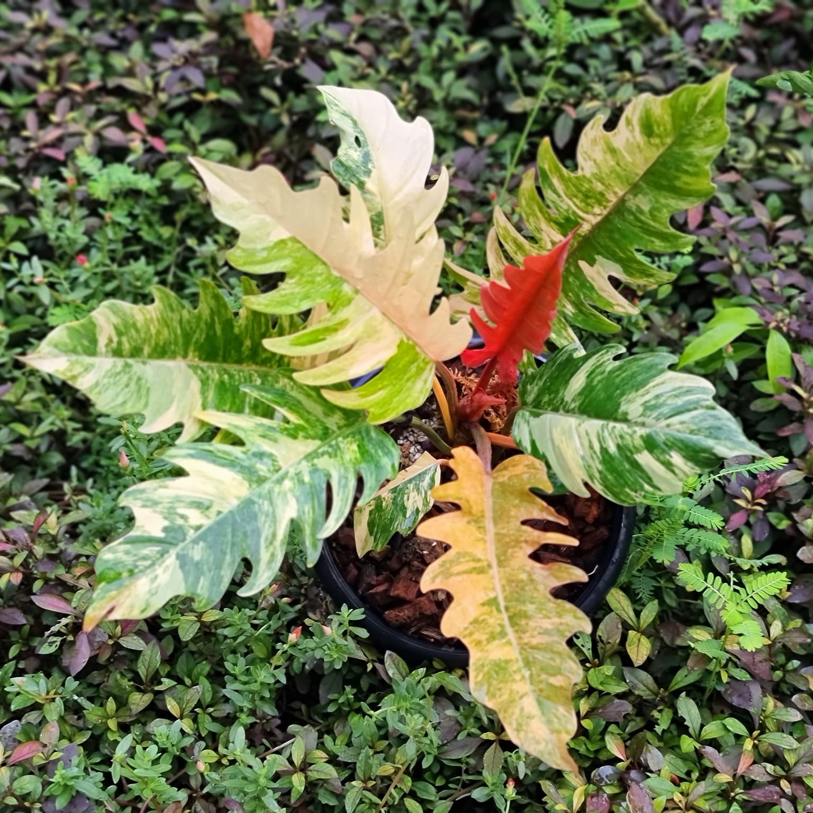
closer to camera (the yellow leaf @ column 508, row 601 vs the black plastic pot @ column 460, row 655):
The yellow leaf
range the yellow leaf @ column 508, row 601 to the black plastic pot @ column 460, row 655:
5.0 in
